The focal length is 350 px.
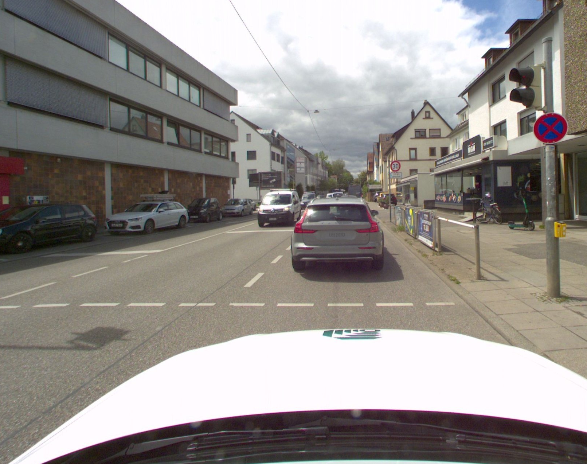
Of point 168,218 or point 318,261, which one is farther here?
point 168,218

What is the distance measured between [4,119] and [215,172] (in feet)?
56.2

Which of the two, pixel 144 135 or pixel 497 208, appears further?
pixel 144 135

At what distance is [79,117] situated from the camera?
18.6 meters

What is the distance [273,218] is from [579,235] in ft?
42.1

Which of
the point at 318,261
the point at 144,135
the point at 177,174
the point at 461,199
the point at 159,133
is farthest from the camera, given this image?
the point at 177,174

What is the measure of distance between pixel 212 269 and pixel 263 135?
5797 centimetres

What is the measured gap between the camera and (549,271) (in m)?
5.66

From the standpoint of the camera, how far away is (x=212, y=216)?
78.3 feet

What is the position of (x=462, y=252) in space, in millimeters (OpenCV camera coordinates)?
(4025, 493, 7983)

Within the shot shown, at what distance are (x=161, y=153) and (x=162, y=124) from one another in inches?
96.5

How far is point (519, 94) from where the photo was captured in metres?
4.22

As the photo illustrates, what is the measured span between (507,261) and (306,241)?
410 cm

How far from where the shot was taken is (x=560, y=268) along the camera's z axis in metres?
5.72

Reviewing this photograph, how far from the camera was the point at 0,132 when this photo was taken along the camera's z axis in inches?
580

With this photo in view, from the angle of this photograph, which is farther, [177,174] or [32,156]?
[177,174]

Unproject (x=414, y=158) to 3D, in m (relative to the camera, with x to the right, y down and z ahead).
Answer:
(16.53, -9.83, 45.22)

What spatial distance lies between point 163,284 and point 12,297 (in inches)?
84.8

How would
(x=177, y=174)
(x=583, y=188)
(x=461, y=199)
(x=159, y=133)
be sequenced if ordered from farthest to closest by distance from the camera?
(x=177, y=174)
(x=159, y=133)
(x=461, y=199)
(x=583, y=188)

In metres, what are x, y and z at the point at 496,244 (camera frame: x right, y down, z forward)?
(5.42, 0.35, 8.80)

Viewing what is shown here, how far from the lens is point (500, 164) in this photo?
14.1 metres

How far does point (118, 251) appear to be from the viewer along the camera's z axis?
11.9m

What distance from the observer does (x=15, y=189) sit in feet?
52.6
